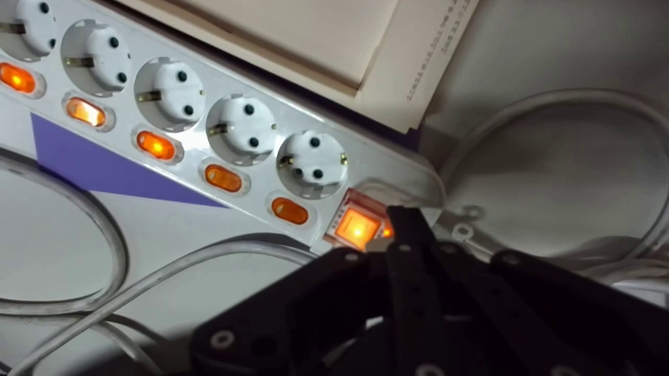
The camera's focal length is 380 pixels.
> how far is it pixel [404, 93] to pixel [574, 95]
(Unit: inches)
4.1 in
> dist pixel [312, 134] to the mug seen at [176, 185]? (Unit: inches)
not in view
